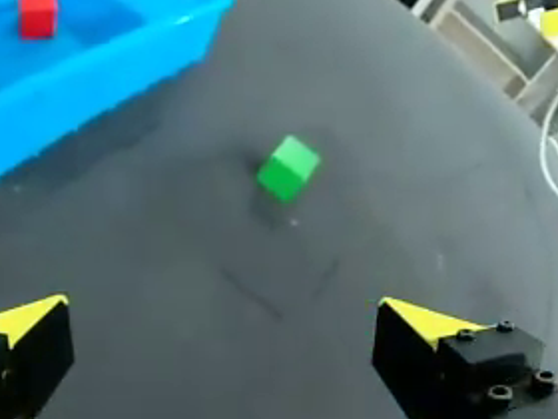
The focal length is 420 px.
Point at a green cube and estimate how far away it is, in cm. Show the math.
Location: (285, 166)
Edge pixels: (269, 192), (309, 145)
Size in pixels = sqrt((309 - 269)^2 + (192 - 145)^2) = 62 px
Physical size ≈ 4.5 cm
Distance from the camera = focal length * physical size / size in pixels = 420 * 4.5 / 62 = 30.5 cm
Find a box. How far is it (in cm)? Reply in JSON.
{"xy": [68, 88], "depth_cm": 23.1}
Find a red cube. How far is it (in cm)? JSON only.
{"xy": [36, 14], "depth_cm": 29.2}
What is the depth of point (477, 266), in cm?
34.6
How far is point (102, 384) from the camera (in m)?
0.18
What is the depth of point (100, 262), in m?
0.23
